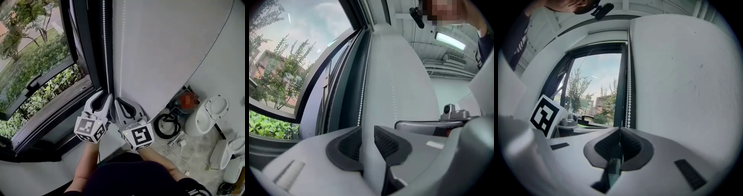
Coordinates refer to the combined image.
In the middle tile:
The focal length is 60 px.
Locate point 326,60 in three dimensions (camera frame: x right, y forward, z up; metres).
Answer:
(-0.221, 0.226, 0.181)

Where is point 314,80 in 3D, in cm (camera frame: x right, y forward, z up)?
(-25.2, 20.3, 7.6)

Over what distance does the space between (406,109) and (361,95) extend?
137mm

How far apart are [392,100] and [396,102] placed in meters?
0.014

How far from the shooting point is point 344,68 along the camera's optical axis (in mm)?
164

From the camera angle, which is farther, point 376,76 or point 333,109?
point 376,76

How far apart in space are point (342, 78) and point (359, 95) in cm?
6.9

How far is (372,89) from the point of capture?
0.662ft

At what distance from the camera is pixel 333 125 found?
4.73 inches

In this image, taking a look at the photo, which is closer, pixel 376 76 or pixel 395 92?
pixel 395 92

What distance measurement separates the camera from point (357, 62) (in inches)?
8.61

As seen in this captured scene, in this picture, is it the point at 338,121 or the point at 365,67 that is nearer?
the point at 338,121

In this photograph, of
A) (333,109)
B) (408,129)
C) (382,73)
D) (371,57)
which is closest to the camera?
(408,129)

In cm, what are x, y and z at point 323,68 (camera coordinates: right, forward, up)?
(-22.8, 22.8, 14.1)

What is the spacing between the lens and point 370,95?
196 mm

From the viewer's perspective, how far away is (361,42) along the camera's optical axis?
276 millimetres

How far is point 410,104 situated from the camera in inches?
5.99

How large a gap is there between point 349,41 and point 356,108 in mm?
403

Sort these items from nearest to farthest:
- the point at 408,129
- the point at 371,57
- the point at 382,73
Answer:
the point at 408,129
the point at 382,73
the point at 371,57

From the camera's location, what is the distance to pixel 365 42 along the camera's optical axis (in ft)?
0.922

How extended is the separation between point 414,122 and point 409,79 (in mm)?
152

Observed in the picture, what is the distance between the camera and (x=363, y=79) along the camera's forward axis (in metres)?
0.207

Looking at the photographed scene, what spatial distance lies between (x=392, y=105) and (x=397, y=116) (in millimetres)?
33
